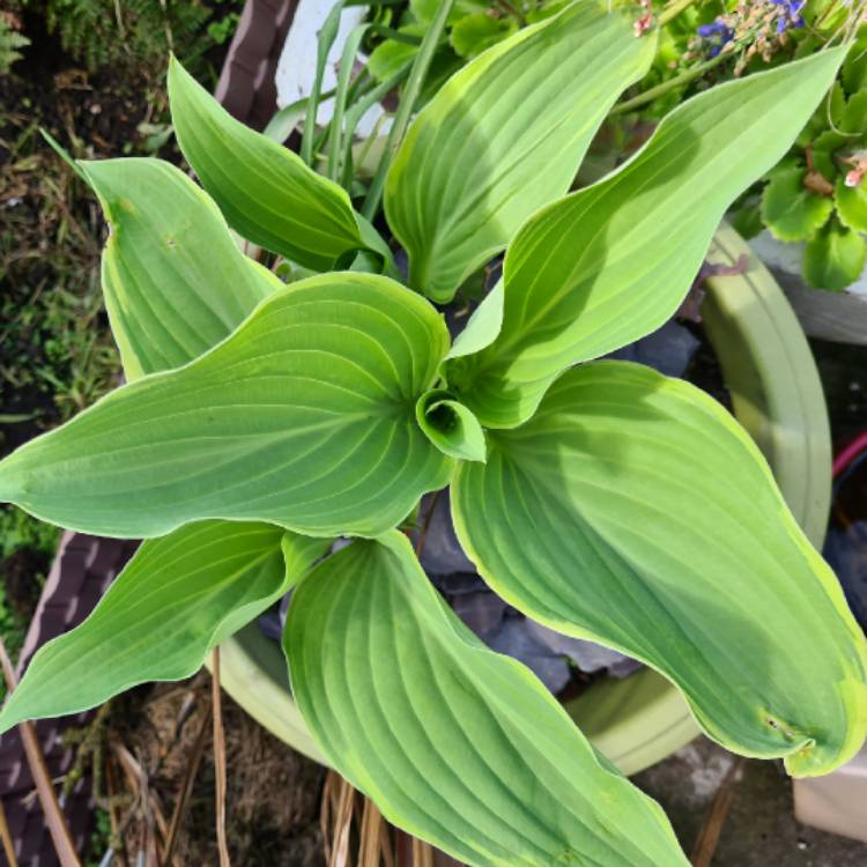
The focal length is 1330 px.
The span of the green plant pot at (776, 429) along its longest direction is thirty-nine centimetres.
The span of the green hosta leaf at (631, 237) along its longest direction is twenty-six centimetres.
